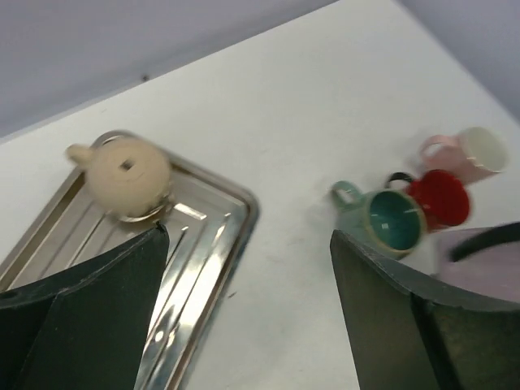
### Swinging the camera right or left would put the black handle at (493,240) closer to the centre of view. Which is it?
right

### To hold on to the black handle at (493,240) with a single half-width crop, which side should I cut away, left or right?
left

